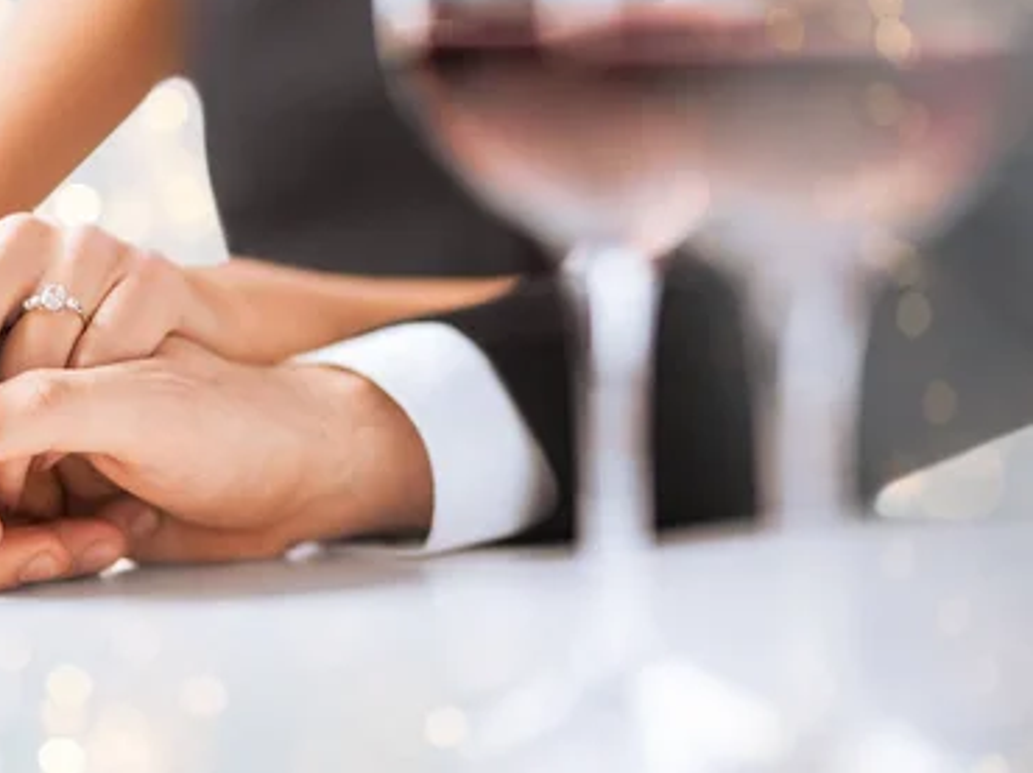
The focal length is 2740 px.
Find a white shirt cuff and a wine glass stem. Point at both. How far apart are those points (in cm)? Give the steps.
White shirt cuff: pixel (456, 431), depth ≈ 70.9 cm
Wine glass stem: pixel (615, 394), depth ≈ 69.5 cm
Offset across the image ≈ 4.0 cm
Depth offset = 70.9 - 69.5 = 1.4 cm
Straight-line distance = √(offset across the image² + depth offset²) = √(4.0² + 1.4²) = 4.2 cm
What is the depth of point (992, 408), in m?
0.755
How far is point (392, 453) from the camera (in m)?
0.708
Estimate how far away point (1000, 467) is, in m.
0.744
